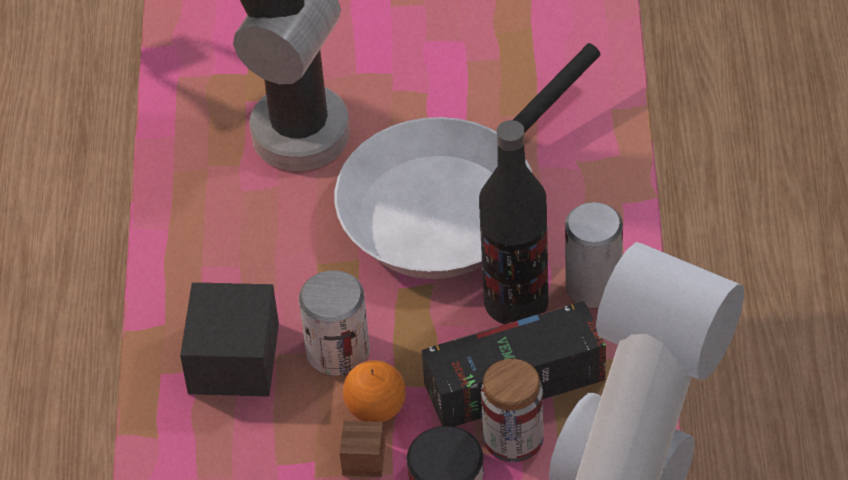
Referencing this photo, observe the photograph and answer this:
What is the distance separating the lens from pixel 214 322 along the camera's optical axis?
3042mm

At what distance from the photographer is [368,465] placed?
297.2cm

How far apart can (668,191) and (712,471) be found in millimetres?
527

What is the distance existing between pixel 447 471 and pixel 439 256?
13.01 inches

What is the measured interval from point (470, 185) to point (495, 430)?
0.41 meters

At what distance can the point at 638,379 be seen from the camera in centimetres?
267.1

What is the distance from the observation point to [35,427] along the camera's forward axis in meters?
3.94

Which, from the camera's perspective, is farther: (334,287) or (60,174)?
(60,174)

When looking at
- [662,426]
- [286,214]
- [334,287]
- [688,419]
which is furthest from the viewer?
[688,419]

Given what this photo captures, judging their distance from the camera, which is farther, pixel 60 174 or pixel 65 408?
pixel 60 174

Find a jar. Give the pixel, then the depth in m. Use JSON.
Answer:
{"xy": [512, 410], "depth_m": 2.913}

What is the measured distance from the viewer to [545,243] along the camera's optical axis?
9.950 feet

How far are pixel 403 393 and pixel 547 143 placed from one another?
0.44m

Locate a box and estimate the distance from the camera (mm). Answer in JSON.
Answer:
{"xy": [529, 340], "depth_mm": 3015}

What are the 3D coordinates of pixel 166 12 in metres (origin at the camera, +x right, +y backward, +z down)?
(-0.333, -3.461, -0.294)

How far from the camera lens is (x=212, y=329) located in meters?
3.04

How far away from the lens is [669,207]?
13.598ft

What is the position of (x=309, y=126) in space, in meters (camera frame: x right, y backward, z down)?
(-0.139, -3.255, -0.138)

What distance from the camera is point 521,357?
3000 millimetres
